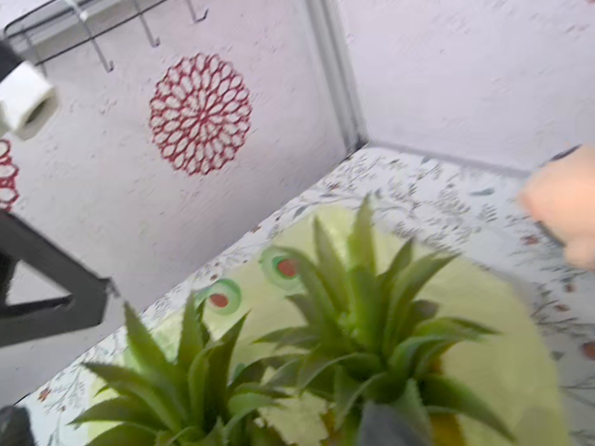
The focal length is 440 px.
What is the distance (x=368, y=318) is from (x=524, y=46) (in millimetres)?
443

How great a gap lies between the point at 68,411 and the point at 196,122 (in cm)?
40.0

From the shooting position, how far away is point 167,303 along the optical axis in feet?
1.946

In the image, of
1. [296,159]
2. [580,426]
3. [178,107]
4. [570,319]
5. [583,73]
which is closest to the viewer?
[580,426]

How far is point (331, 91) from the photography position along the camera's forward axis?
2.506 ft

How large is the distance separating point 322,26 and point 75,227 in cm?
48.0

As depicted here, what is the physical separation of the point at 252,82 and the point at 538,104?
1.187 ft

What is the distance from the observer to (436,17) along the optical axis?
1.928ft

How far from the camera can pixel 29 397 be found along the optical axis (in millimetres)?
520

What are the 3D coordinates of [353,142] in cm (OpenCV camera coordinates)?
(8.9, -13.7, 80.9)

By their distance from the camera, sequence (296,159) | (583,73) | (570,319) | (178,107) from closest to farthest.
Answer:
1. (570,319)
2. (583,73)
3. (178,107)
4. (296,159)

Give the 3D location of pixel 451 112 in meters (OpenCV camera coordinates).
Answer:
(0.201, -0.145, 0.653)

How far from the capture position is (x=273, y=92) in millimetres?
701

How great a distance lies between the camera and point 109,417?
20.6cm

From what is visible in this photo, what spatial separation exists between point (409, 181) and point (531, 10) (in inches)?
8.91

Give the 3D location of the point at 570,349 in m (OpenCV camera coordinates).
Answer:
(0.203, 0.089, 0.408)

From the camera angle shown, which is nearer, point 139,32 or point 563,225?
point 563,225

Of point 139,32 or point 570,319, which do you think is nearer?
point 570,319

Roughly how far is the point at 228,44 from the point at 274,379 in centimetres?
52.5

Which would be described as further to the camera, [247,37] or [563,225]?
[247,37]

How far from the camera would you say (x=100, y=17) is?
48.9 cm

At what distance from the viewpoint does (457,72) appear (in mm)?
612

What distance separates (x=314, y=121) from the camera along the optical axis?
76.8 cm
